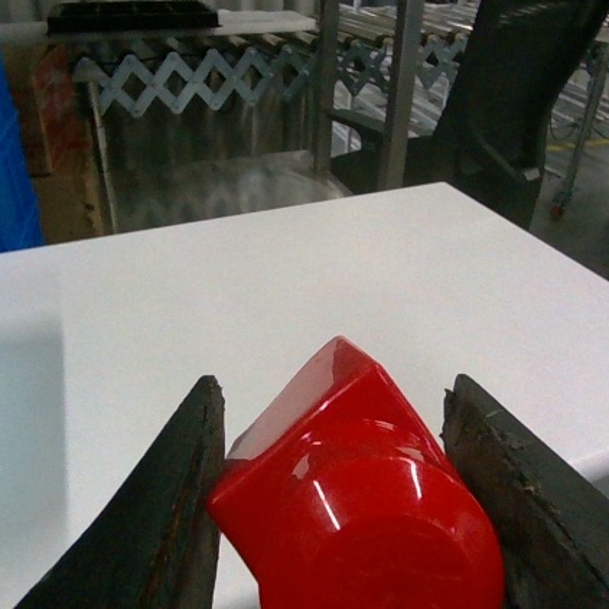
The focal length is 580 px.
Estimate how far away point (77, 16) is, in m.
1.64
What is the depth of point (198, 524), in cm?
8.3
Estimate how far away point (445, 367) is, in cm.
52.4
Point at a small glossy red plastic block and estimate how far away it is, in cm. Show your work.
Position in the image: (338, 500)
Endpoints: (256, 580), (444, 455)
Size in the image = √((444 − 256)² + (580 − 455)²) = 226 px
Real size ≈ 2.9 cm
Distance from the camera = focal length × real size / size in the image = 580 × 2.9 / 226 = 7.4 cm
